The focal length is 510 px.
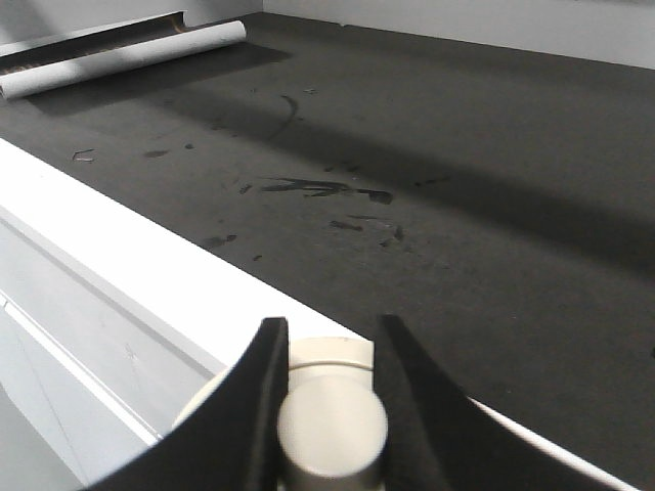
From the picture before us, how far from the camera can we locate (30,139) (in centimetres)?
59.8

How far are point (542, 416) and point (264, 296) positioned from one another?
17.5 centimetres

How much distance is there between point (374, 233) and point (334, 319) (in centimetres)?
10.6

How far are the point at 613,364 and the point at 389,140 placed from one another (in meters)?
0.345

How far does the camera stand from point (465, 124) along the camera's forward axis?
24.17 inches

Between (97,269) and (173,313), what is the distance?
0.078m

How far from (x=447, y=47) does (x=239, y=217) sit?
2.094 ft

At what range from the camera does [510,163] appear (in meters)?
0.526

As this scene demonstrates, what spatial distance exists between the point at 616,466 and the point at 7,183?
0.513 metres

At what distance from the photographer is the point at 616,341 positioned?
319 millimetres

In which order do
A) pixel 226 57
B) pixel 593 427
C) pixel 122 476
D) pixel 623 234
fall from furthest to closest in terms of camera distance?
pixel 226 57
pixel 623 234
pixel 593 427
pixel 122 476

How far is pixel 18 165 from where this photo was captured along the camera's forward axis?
493 millimetres

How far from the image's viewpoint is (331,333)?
29.5 centimetres

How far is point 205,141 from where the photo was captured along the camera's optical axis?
0.586 m

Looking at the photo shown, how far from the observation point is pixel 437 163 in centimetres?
52.8

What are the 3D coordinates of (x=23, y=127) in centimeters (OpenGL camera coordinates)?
(-37.5, 12.4, -63.0)

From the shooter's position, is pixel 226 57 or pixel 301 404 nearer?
pixel 301 404

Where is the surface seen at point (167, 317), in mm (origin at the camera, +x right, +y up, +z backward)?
(-100, -56, -316)

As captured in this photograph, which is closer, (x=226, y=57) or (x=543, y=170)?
(x=543, y=170)

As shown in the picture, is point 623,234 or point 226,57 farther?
point 226,57

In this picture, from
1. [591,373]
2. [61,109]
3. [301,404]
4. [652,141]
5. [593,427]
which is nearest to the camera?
[301,404]

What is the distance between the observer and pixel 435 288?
36.0 cm

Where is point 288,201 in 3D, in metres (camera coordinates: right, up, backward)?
(-0.036, 0.025, -0.468)
